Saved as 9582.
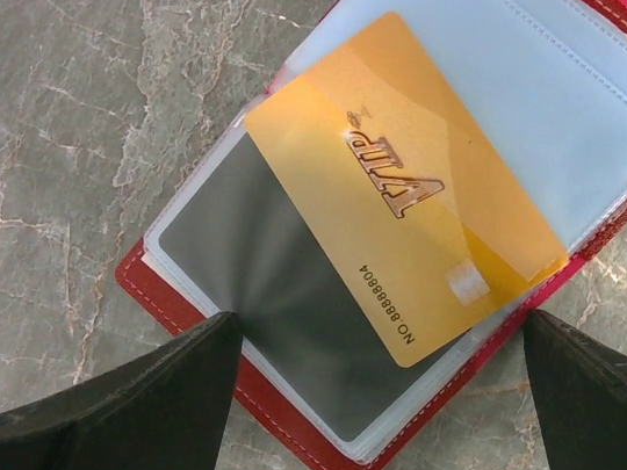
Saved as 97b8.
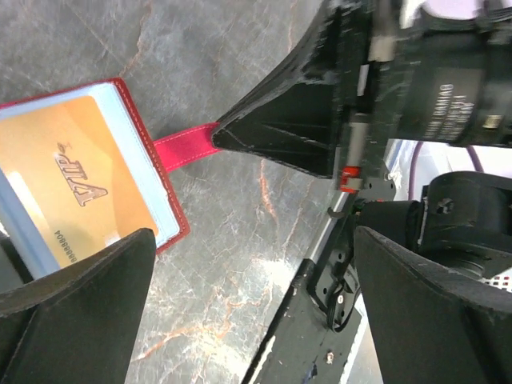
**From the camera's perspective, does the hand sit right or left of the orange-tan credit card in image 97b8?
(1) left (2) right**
(2) right

